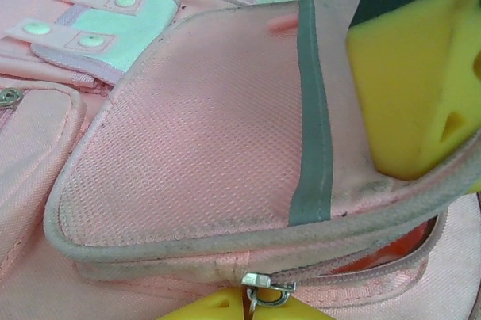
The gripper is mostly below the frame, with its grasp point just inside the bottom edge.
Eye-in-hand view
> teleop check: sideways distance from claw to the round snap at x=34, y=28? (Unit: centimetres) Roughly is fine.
Left by 13 cm.
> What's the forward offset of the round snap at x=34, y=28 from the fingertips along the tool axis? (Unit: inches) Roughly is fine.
5 in.
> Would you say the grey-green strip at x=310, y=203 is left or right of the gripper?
Right.
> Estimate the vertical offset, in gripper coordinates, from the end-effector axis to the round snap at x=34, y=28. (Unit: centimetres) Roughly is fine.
Up by 8 cm.
